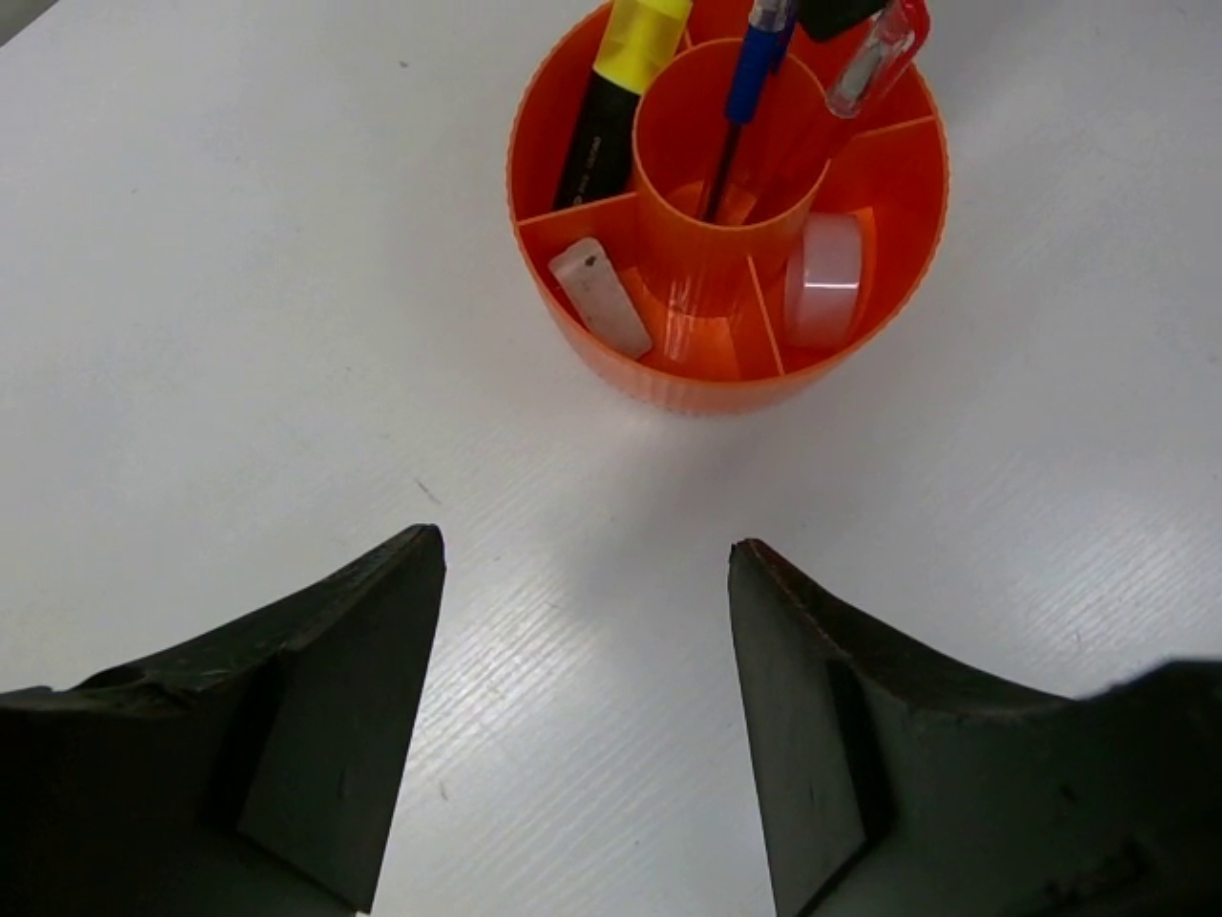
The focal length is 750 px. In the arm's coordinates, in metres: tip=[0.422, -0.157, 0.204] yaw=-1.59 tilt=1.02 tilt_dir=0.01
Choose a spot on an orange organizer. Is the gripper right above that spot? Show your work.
Orange organizer: pixel (707, 285)
Spot straight below the gripper: (620, 561)
Error right in the picture ≈ 0.034 m
Error up in the picture ≈ 0.099 m
Picture right, in the arm's axes = (cos(yaw), sin(yaw)) = (cos(-1.59), sin(-1.59)) = (-0.019, -1.000)
Picture up, in the arm's axes = (-sin(yaw), cos(yaw)) = (1.000, -0.019)
Move = error right × picture right + error up × picture up = 0.034 × (-0.019, -1.000) + 0.099 × (1.000, -0.019) = (0.098, -0.036) m
Target = tip + move = (0.422, -0.157) + (0.098, -0.036) = (0.520, -0.193) m
Length of the move = √(0.098² + (-0.036)²) = 0.104 m
Lined up (within 0.02 m)? 0.104 ≥ 0.02, so no
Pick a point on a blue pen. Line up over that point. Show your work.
Blue pen: pixel (745, 100)
Spot straight below the gripper: (620, 561)
Error right in the picture ≈ 0.043 m
Error up in the picture ≈ 0.142 m
Picture right, in the arm's axes = (cos(yaw), sin(yaw)) = (cos(-1.59), sin(-1.59)) = (-0.019, -1.000)
Picture up, in the arm's axes = (-sin(yaw), cos(yaw)) = (1.000, -0.019)
Move = error right × picture right + error up × picture up = 0.043 × (-0.019, -1.000) + 0.142 × (1.000, -0.019) = (0.141, -0.046) m
Target = tip + move = (0.422, -0.157) + (0.141, -0.046) = (0.563, -0.203) m
Length of the move = √(0.141² + (-0.046)²) = 0.148 m
Lined up to begin with (within 0.02 m)? 0.148 ≥ 0.02, so no
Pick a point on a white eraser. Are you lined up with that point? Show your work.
White eraser: pixel (583, 272)
Spot straight below the gripper: (620, 561)
Error right in the picture ≈ -0.011 m
Error up in the picture ≈ 0.102 m
Picture right, in the arm's axes = (cos(yaw), sin(yaw)) = (cos(-1.59), sin(-1.59)) = (-0.019, -1.000)
Picture up, in the arm's axes = (-sin(yaw), cos(yaw)) = (1.000, -0.019)
Move = error right × picture right + error up × picture up = -0.011 × (-0.019, -1.000) + 0.102 × (1.000, -0.019) = (0.102, 0.009) m
Target = tip + move = (0.422, -0.157) + (0.102, 0.009) = (0.524, -0.148) m
Length of the move = √(0.102² + 0.009²) = 0.102 m
Lined up (within 0.02 m)? 0.102 ≥ 0.02, so no
